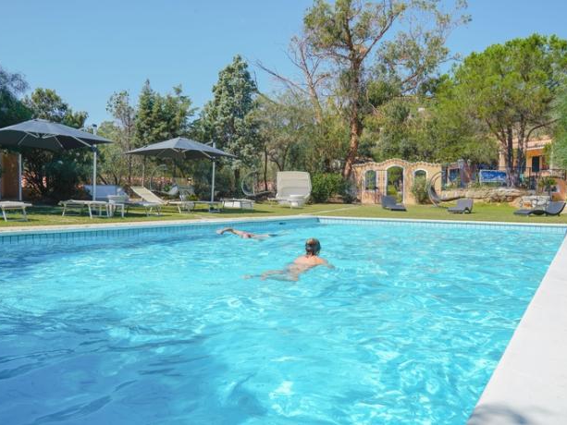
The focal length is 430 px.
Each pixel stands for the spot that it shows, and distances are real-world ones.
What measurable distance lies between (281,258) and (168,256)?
2.10 m

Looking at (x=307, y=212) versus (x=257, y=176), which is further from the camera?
(x=257, y=176)

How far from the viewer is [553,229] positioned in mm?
11517

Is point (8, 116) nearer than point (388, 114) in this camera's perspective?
Yes

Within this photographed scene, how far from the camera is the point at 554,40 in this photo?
23.5 meters

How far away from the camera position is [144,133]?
22352mm

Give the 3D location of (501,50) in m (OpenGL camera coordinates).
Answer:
(11.91, 8.87, -23.62)

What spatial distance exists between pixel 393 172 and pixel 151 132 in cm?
1546

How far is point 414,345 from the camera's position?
3.77 m

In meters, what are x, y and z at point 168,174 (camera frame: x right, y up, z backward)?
(-6.38, 2.14, -23.73)

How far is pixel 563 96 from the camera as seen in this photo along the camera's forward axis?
57.3 ft

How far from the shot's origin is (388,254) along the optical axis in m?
8.48

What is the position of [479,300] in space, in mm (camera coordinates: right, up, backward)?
(2391, -1077, -5274)

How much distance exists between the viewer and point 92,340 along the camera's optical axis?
3.71 meters

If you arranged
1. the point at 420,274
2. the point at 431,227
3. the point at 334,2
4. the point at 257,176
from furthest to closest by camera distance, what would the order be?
the point at 257,176, the point at 334,2, the point at 431,227, the point at 420,274

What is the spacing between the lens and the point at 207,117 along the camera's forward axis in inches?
947

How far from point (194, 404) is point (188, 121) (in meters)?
23.0

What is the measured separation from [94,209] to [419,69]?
18.9 m

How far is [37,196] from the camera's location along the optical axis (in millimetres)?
16548

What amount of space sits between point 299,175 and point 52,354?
17.0 m

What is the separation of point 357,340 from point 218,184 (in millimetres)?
19872

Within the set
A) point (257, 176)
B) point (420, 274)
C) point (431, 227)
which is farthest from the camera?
point (257, 176)

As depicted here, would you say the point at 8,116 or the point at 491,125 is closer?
the point at 8,116
